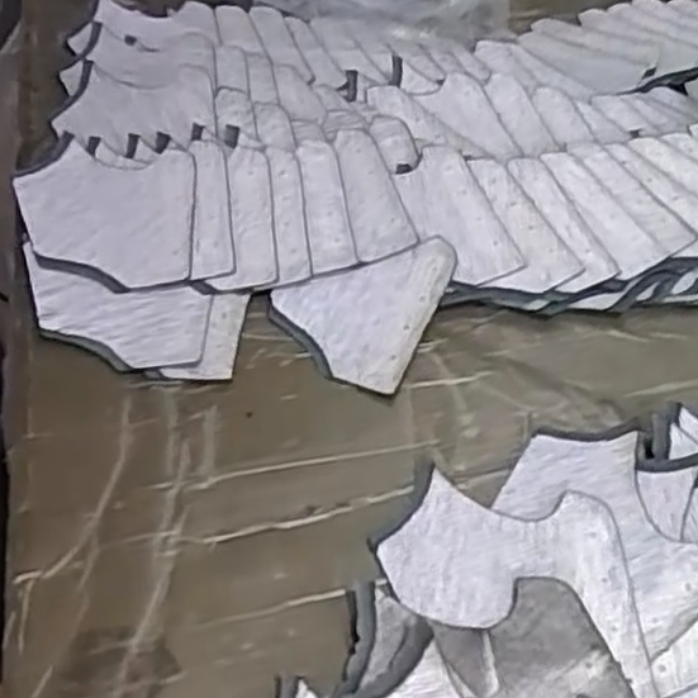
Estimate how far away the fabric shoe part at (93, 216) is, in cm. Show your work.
Endpoints: (19, 211), (193, 211)
Physical span ≈ 10.2 cm
Span in pixels = 193 - 19 = 174 px
Focal length ≈ 880 px
Distance from the camera = focal length × physical span / span in pixels = 880 × 10.2 / 174 = 51.6 cm
